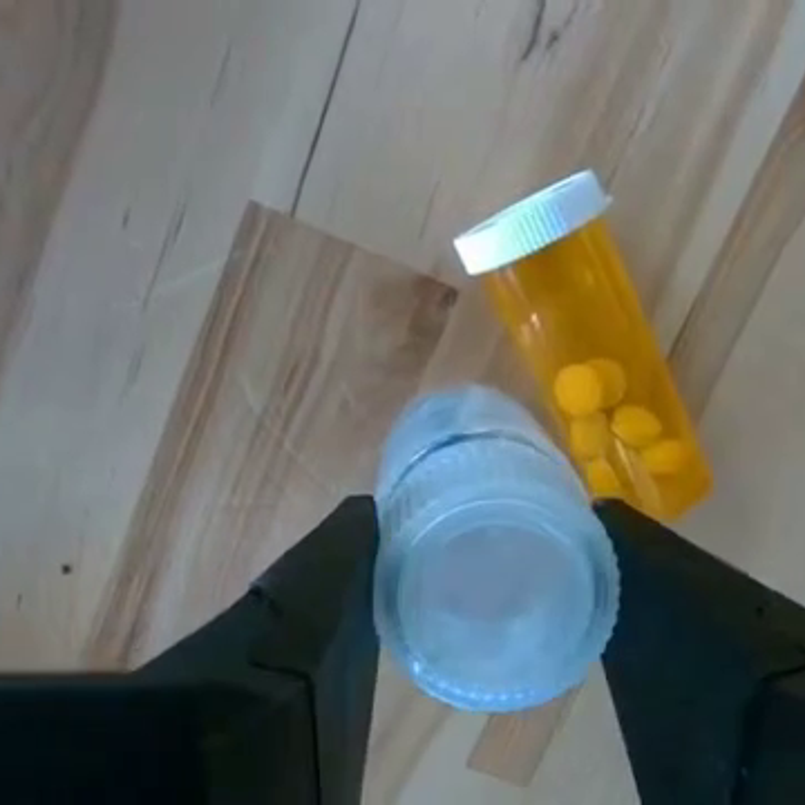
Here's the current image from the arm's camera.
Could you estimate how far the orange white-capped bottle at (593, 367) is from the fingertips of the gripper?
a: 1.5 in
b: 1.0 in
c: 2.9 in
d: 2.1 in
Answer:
a: 1.5 in
